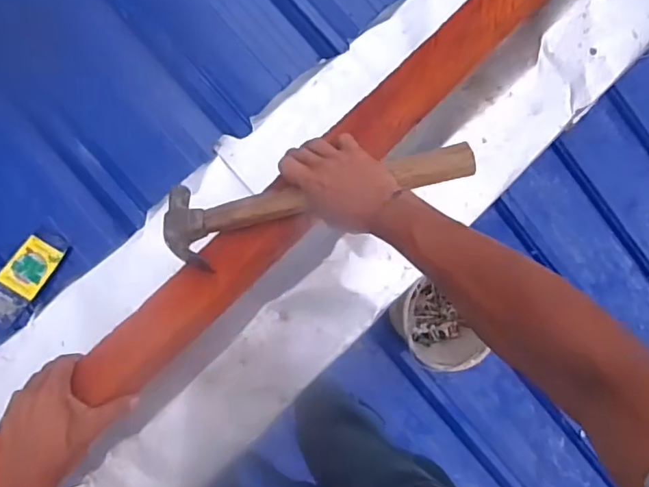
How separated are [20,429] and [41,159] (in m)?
0.596

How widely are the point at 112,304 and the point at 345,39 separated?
0.658 meters

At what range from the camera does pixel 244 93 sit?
0.994 meters

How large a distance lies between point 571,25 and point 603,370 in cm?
59.4

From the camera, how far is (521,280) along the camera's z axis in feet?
1.275

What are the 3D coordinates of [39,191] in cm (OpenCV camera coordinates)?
(-51.2, -9.3, 91.9)

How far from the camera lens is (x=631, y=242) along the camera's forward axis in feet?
5.346

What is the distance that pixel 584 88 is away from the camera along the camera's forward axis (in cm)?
76.4

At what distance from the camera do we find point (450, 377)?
1496mm

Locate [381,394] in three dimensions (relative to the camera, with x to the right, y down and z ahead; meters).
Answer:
(0.141, 0.394, 1.420)

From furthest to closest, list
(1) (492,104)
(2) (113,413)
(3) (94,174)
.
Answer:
1. (3) (94,174)
2. (1) (492,104)
3. (2) (113,413)

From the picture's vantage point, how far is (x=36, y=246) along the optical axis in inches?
35.14

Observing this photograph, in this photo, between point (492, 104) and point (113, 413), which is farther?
point (492, 104)

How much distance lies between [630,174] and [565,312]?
149.2 cm

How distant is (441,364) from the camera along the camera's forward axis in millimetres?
1341

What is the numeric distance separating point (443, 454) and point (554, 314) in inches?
48.20

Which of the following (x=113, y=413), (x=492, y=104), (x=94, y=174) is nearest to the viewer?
(x=113, y=413)

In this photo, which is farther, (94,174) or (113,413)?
(94,174)

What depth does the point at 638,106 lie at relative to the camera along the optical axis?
1617 millimetres

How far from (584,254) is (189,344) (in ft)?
4.436

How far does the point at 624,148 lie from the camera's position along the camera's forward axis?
1.635 m

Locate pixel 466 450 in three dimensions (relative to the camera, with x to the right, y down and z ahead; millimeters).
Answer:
(372, 553, 1477)
